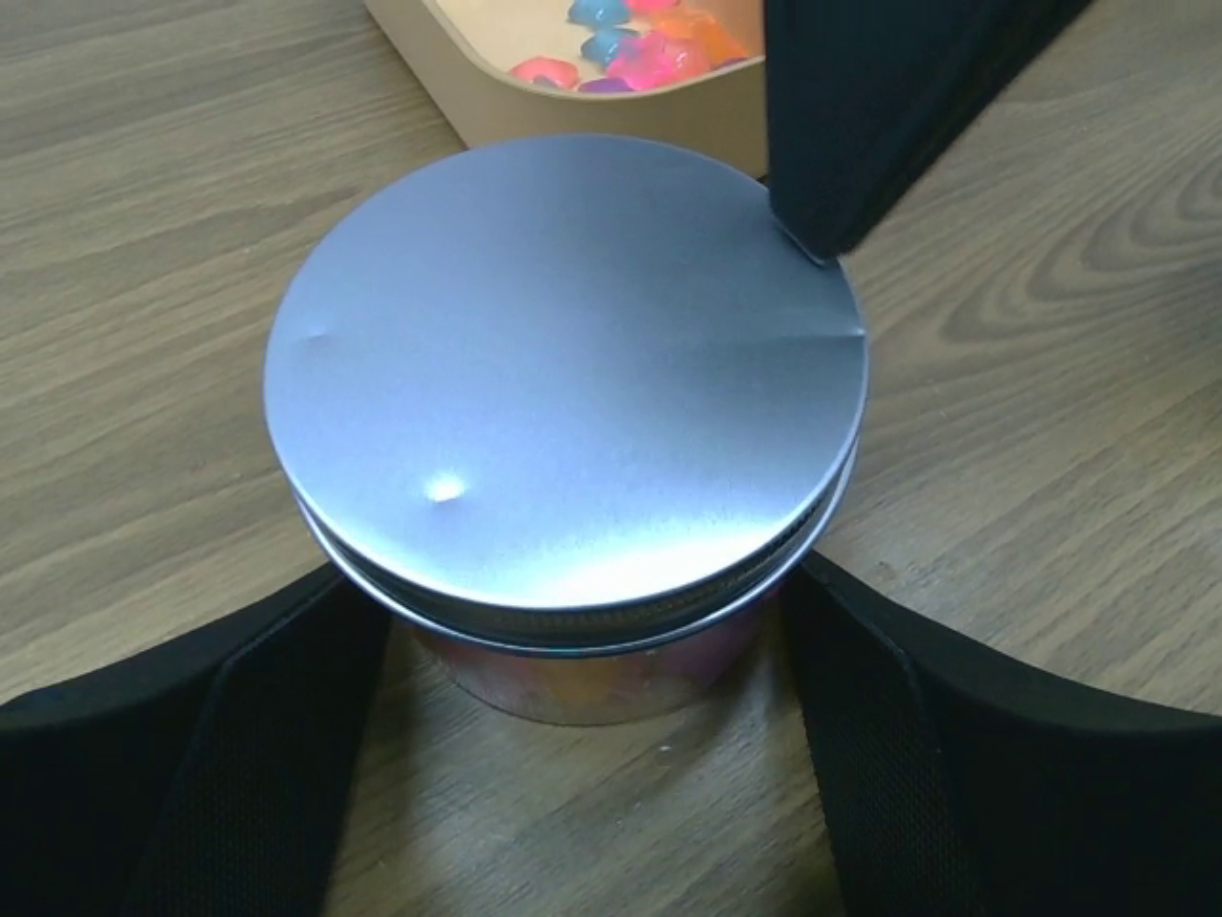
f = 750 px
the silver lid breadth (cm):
7.6
